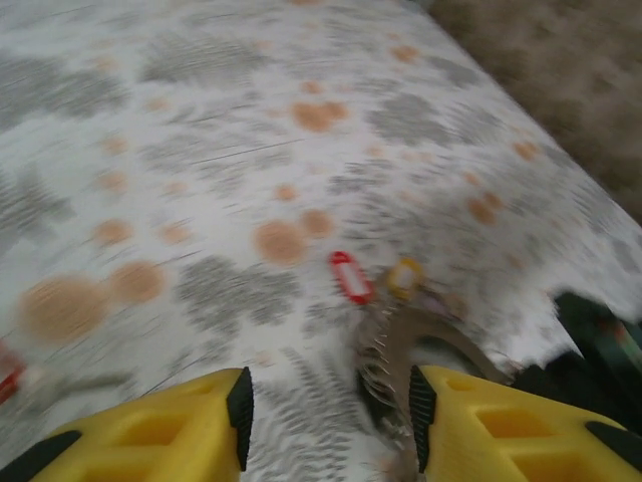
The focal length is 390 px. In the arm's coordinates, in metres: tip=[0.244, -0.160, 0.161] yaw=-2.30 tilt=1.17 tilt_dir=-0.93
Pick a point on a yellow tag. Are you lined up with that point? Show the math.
Yellow tag: pixel (404, 278)
Spot straight below the gripper: (213, 473)
Offset right in the picture ≈ 0.139 m
Offset up in the picture ≈ 0.152 m
Picture right, in the arm's axes = (cos(yaw), sin(yaw)) = (cos(-2.30), sin(-2.30)) = (-0.666, -0.746)
Picture up, in the arm's axes = (-sin(yaw), cos(yaw)) = (0.746, -0.666)
Move = offset right * picture right + offset up * picture up = 0.139 * (-0.666, -0.746) + 0.152 * (0.746, -0.666) = (0.021, -0.205) m
Target = tip + move = (0.244, -0.160) + (0.021, -0.205) = (0.265, -0.365) m
Length of the move = sqrt(0.021^2 + (-0.205)^2) = 0.206 m
Lined up (within 0.02 m)? 0.206 >= 0.02, so no
